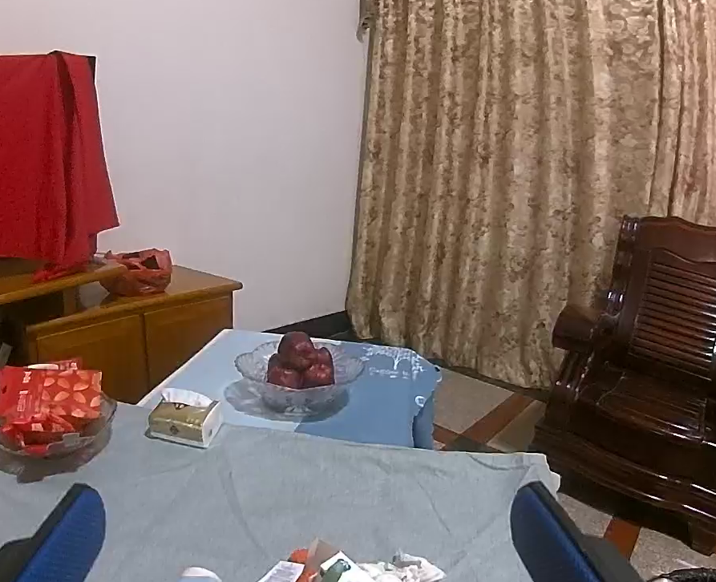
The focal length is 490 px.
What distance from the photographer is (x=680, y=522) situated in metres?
1.32

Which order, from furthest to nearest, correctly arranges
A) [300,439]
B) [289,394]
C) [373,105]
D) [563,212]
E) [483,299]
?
[373,105], [483,299], [563,212], [289,394], [300,439]

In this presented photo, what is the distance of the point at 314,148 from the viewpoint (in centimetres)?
268.6

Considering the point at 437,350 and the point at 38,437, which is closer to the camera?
the point at 38,437

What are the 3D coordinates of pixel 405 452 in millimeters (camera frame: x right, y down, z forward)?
(87, 282, 836)

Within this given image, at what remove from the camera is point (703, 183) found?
5.846ft

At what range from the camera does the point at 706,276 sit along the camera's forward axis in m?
1.73

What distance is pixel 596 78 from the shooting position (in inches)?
80.75

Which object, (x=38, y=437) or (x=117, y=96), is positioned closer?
(x=38, y=437)

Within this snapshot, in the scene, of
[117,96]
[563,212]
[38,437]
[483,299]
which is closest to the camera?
[38,437]

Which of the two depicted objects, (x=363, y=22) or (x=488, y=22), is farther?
(x=363, y=22)

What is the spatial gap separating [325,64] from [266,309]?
1436 millimetres

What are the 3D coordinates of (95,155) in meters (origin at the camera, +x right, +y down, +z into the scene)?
(-0.812, -0.456, 1.367)

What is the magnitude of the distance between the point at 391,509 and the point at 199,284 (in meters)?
1.30

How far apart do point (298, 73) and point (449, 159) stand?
934mm

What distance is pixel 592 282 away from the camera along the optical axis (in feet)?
7.32

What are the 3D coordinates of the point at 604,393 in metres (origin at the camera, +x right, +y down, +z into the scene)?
(0.896, 0.338, 1.590)

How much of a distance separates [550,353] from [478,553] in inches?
79.11

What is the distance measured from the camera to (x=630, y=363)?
1879 mm

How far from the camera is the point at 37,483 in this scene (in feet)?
2.12

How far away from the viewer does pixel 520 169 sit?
241.9 centimetres

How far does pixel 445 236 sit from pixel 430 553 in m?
2.23

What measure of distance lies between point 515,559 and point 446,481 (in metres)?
0.20
